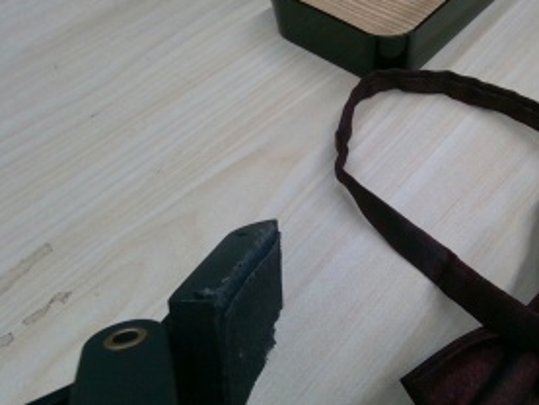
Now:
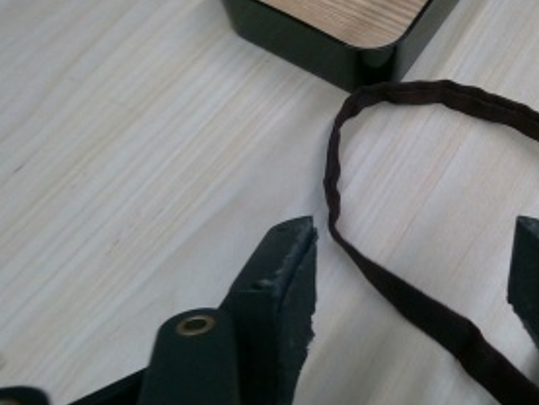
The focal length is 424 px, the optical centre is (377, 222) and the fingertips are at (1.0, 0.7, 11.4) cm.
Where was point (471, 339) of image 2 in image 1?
[449, 262]
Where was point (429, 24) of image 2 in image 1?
[440, 31]
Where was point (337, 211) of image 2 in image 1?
[344, 160]
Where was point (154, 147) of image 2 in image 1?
[202, 108]
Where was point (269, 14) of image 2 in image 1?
[308, 13]
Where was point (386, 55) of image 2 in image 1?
[400, 47]
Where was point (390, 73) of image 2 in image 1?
[403, 65]
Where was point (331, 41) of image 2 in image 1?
[353, 30]
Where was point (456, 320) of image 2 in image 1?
[435, 247]
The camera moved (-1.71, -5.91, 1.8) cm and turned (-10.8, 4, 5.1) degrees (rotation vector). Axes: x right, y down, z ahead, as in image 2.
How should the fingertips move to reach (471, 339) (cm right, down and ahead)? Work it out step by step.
Match in image 1: (449, 262)
Lens distortion: small
Without the rotation = (449, 262) rotated by (10.8, -4, -5.1) degrees = (419, 177)
Parallax in y = 177 - 339 = -162 px
Pixels from centre = 177 - 222 = -45 px
Depth = (focal length * move down - pixels from centre * move ahead) / parallax = (424 * (-5.91) - (-45) * 1.8) / (-162) = (-2505.84 - (-81)) / (-162) = -2424.84 / (-162) = 15.0 cm
Right of the camera = (x - centre x) * depth / focal length = (471 - 377) * 15.0 / 424 = 3.3 cm
Down from the camera = (y - centre y) * depth / focal length = (339 - 222) * 15.0 / 424 = 4.1 cm
From the fingertips = (right, down, depth) - fingertips = (3.3, 4.1, 15.0) - (1.0, 0.7, 11.4) = (2.3, 3.4, 3.6) cm
Would the fingertips close on that exact spot? no
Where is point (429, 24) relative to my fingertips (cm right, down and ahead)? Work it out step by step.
Match in image 1: (440, 31)
Lens distortion: small
Without the rotation = (440, 31) rotated by (10.8, -4, -5.1) degrees = (393, -78)
Parallax in y = -78 - 24 = -102 px
Pixels from centre = -78 - 222 = -300 px
Depth = (focal length * move down - pixels from centre * move ahead) / parallax = (424 * (-5.91) - (-300) * 1.8) / (-102) = (-2505.84 - (-540)) / (-102) = -1965.84 / (-102) = 19.3 cm
Right of the camera = (x - centre x) * depth / focal length = (429 - 377) * 19.3 / 424 = 2.4 cm
Down from the camera = (y - centre y) * depth / focal length = (24 - 222) * 19.3 / 424 = -9.0 cm
From the fingertips = (right, down, depth) - fingertips = (2.4, -9.0, 19.3) - (1.0, 0.7, 11.4) = (1.4, -9.7, 7.9) cm
Would the fingertips close on that exact spot? no
